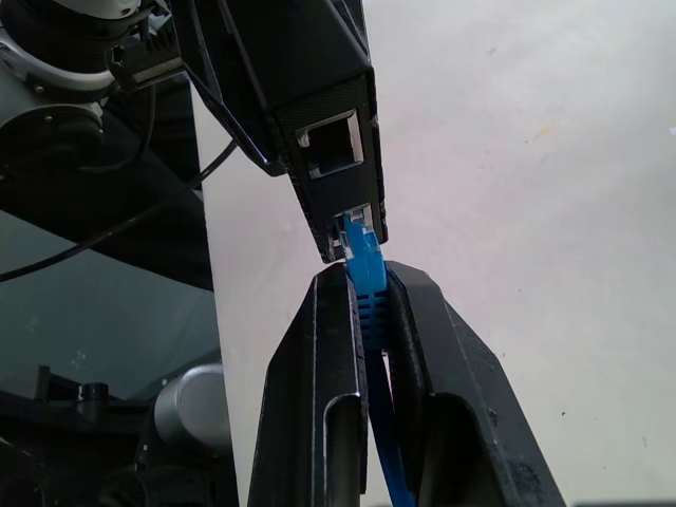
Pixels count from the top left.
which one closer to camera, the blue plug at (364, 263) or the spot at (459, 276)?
the blue plug at (364, 263)
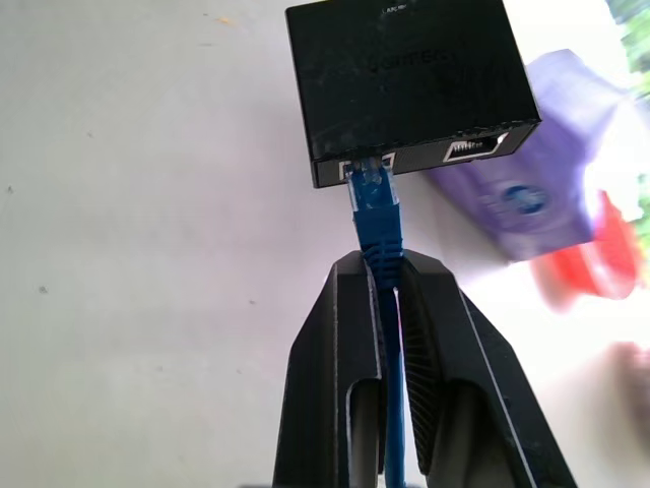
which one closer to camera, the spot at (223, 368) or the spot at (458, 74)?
the spot at (458, 74)
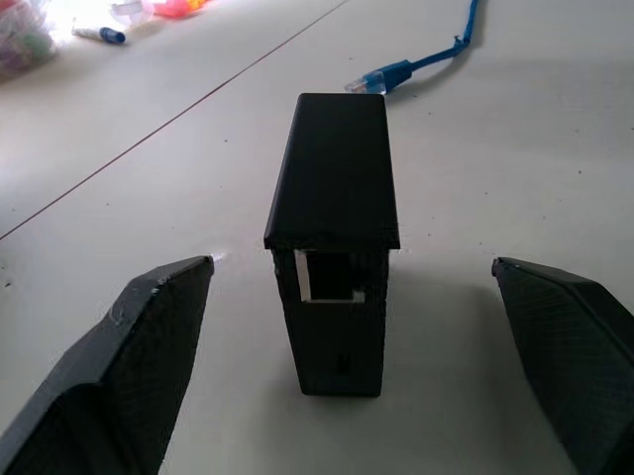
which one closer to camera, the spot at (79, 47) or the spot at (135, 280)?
the spot at (135, 280)
